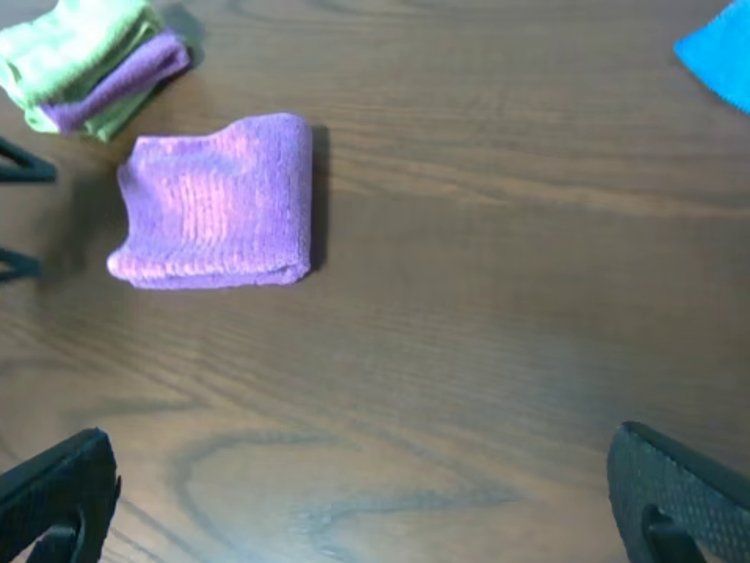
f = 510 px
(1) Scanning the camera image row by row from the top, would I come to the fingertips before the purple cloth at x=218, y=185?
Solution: Nope
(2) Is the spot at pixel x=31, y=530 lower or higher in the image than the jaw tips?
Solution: Lower
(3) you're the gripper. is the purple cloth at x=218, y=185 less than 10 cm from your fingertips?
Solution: Nope
